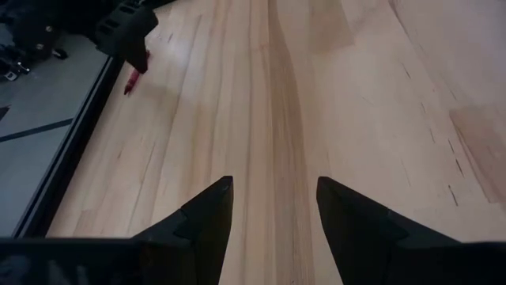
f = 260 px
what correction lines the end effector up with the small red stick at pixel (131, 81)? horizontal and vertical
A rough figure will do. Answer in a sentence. To aim the arm at the small red stick at pixel (131, 81), jog it 19 cm left and 1 cm up.
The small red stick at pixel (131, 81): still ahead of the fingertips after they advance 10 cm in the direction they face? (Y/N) Y
